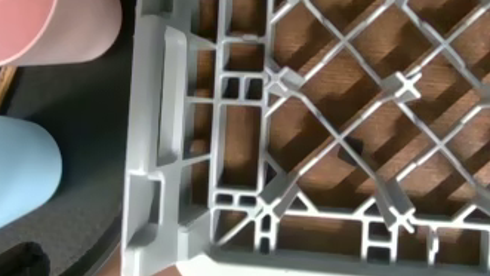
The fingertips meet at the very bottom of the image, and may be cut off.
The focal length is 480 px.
Input: Is the black tray at pixel (70,97) beyond where the jaws end up after a 11 centimetres advance along their pointing direction? Answer yes or no.
Output: yes
Input: Looking at the image, how far left or right of the fingertips is the black tray at pixel (70,97)?
Output: It comes to 13.3 centimetres left.
